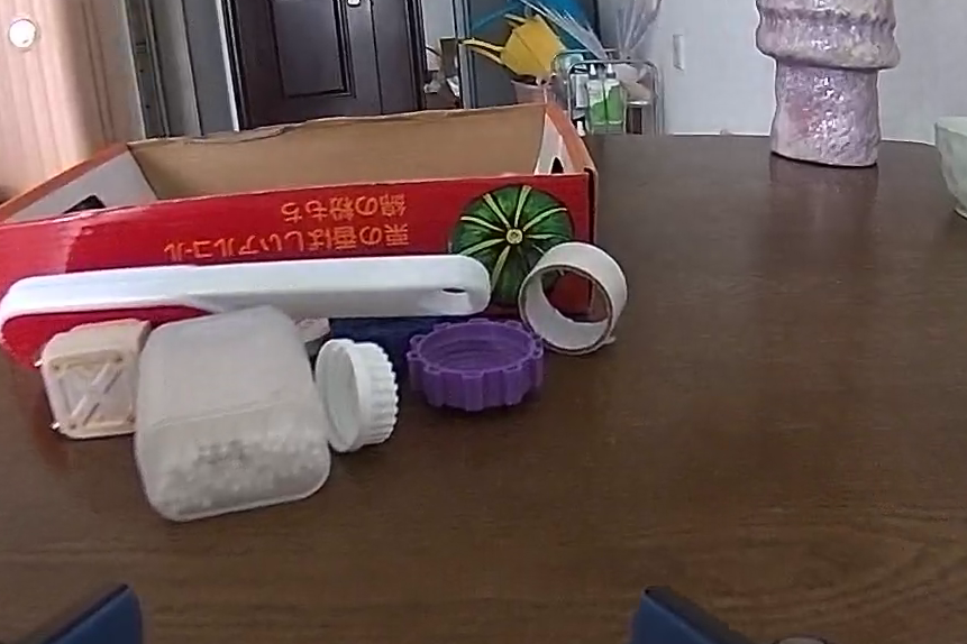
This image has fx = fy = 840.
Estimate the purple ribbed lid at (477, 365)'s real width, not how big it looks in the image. 51 millimetres
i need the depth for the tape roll 344 millimetres
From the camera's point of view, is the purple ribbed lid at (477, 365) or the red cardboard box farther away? the red cardboard box
